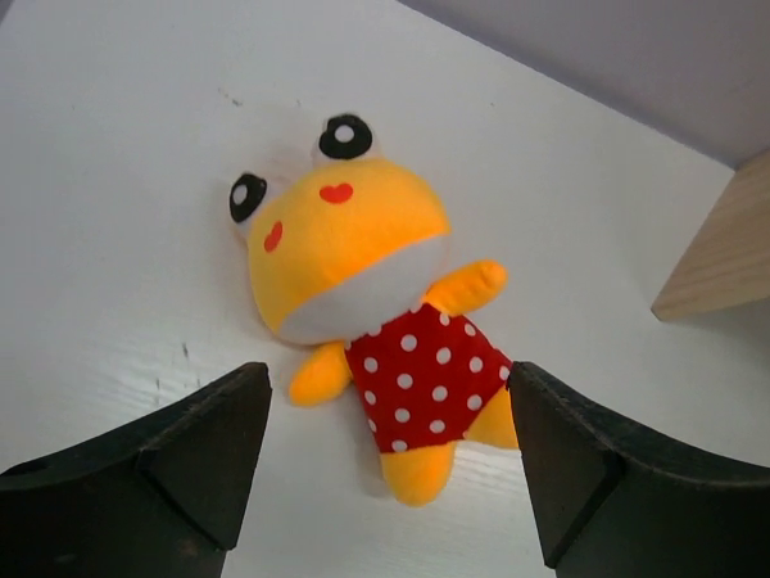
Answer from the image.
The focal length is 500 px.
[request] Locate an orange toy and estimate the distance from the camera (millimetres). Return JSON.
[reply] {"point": [361, 276], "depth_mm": 235}
